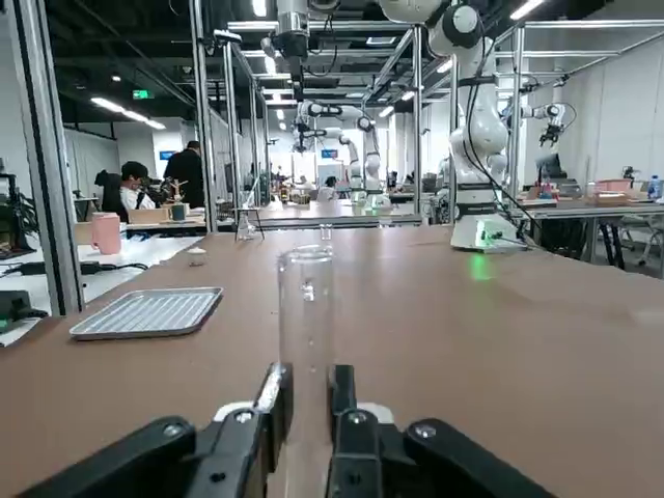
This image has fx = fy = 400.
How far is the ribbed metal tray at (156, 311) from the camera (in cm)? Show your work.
Actual span ≈ 21.1 cm
Opposite edges: (89, 316), (213, 310)
Span in pixels = √((213 - 89)² + (316 - 310)²) = 124 px
Depth = focal length × actual span / span in pixels = 400 × 21.1 / 124 = 68.1 cm
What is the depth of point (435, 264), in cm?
107.6
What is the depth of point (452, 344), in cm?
54.9
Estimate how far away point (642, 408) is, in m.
0.385
